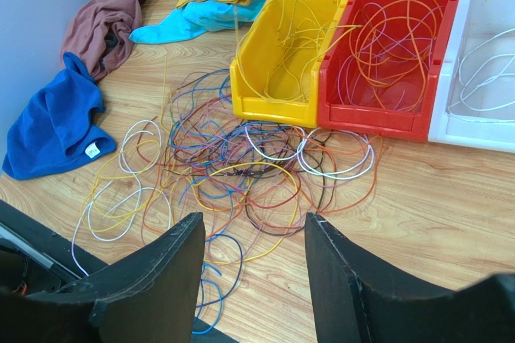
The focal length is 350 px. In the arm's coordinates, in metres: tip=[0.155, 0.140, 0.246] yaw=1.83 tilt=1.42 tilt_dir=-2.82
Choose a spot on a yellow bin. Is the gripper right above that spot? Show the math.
Yellow bin: pixel (286, 41)
Spot straight below the gripper: (346, 315)
Gap right in the image ≈ -0.033 m
Gap up in the image ≈ 0.383 m
Image right, in the arm's axes = (cos(yaw), sin(yaw)) = (cos(1.83), sin(1.83)) = (-0.256, 0.967)
Image up, in the arm's axes = (-sin(yaw), cos(yaw)) = (-0.967, -0.256)
Move = gap right * image right + gap up * image up = -0.033 * (-0.256, 0.967) + 0.383 * (-0.967, -0.256) = (-0.362, -0.130) m
Target = tip + move = (0.155, 0.140) + (-0.362, -0.130) = (-0.207, 0.010) m
Distance to move = sqrt((-0.362)^2 + (-0.130)^2) = 0.385 m
Lined up (within 0.02 m)? 0.385 >= 0.02, so no
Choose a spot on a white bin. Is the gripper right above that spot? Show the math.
White bin: pixel (478, 124)
Spot straight below the gripper: (346, 315)
Gap right in the image ≈ 0.151 m
Gap up in the image ≈ 0.151 m
Image right, in the arm's axes = (cos(yaw), sin(yaw)) = (cos(1.83), sin(1.83)) = (-0.256, 0.967)
Image up, in the arm's axes = (-sin(yaw), cos(yaw)) = (-0.967, -0.256)
Move = gap right * image right + gap up * image up = 0.151 * (-0.256, 0.967) + 0.151 * (-0.967, -0.256) = (-0.185, 0.107) m
Target = tip + move = (0.155, 0.140) + (-0.185, 0.107) = (-0.030, 0.247) m
Distance to move = sqrt((-0.185)^2 + 0.107^2) = 0.214 m
Lined up (within 0.02 m)? 0.214 >= 0.02, so no
